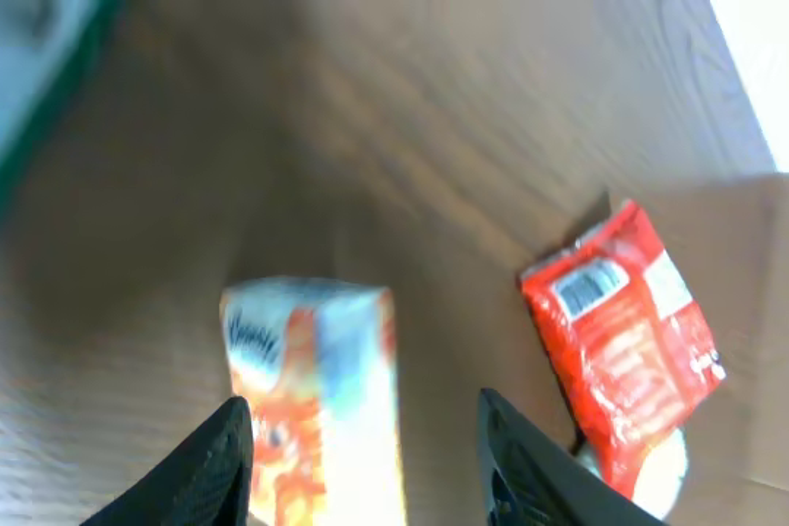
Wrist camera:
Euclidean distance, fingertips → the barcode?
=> 208 millimeters
